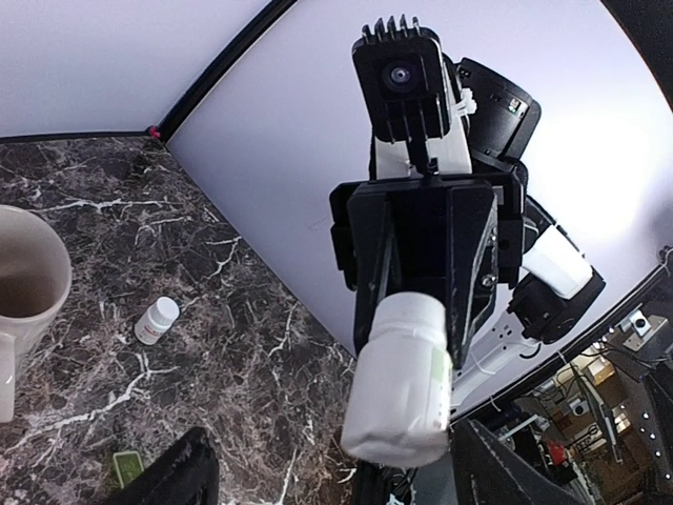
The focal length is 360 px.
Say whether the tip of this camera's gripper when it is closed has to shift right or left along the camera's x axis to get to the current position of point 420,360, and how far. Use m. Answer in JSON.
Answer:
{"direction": "right", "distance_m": 0.023}

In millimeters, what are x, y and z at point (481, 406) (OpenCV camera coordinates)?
(387, 384, 799)

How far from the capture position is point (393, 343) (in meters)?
0.100

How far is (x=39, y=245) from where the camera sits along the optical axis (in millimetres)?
206

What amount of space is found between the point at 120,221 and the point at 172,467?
0.484 metres

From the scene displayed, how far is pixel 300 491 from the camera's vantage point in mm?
391

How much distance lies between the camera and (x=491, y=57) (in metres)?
0.590

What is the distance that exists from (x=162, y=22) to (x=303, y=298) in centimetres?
62.8

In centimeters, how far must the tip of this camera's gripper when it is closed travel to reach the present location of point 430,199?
11.3

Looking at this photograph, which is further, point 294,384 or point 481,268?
point 294,384

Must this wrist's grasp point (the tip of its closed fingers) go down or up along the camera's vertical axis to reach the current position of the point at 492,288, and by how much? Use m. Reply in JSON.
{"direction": "up", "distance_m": 0.037}

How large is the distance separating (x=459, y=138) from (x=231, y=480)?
39.2cm

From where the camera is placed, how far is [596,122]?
0.571 meters

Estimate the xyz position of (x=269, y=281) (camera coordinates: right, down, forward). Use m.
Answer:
(-0.112, 0.053, 0.690)

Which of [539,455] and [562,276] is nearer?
[562,276]

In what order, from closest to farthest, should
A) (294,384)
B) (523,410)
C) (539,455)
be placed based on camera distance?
1. (294,384)
2. (523,410)
3. (539,455)

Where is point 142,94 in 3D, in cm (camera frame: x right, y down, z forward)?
(-35.6, -30.7, 58.5)

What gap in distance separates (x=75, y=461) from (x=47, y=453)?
26 mm

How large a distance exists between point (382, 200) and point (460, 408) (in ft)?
2.741

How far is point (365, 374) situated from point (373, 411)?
1.3 cm

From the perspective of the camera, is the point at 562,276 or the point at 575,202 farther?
the point at 575,202

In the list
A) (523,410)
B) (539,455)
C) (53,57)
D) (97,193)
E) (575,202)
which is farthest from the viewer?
(539,455)

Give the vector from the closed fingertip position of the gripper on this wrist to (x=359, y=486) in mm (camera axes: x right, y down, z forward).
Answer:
(46, 302, 381)

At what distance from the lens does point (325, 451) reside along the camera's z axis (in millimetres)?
482

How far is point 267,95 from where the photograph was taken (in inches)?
27.95

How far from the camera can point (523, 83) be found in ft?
1.935

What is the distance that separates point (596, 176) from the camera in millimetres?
603
